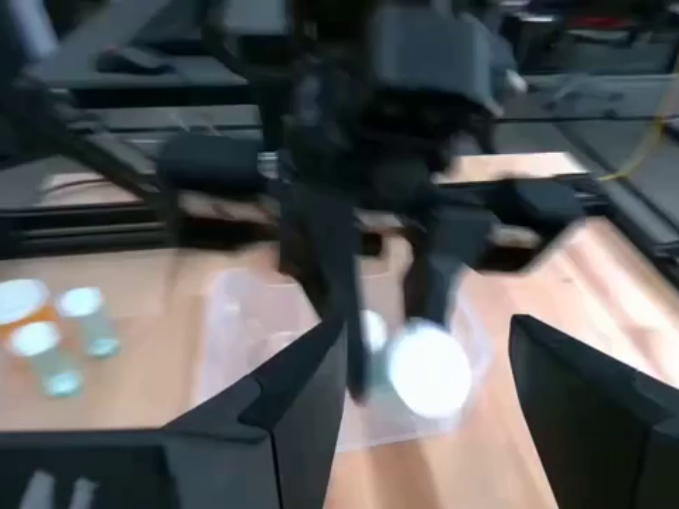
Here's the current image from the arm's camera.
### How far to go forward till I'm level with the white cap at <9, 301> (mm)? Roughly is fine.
About 214 mm

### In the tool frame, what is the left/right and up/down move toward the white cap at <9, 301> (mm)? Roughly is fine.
Left 304 mm; down 99 mm

